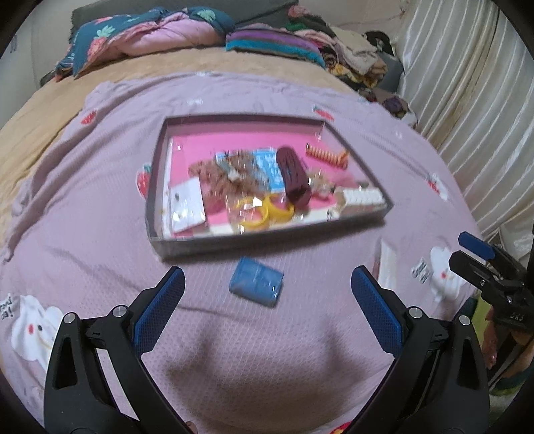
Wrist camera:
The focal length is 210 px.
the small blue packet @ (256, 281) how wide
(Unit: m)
roughly 0.046 metres
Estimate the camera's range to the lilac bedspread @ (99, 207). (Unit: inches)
roughly 7.7 inches
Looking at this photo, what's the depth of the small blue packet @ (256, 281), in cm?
roughly 17.4 centimetres
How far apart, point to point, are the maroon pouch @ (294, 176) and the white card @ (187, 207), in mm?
roughly 136 millimetres
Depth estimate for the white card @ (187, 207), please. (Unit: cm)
roughly 21.1 centimetres
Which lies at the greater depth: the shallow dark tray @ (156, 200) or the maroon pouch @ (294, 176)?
the maroon pouch
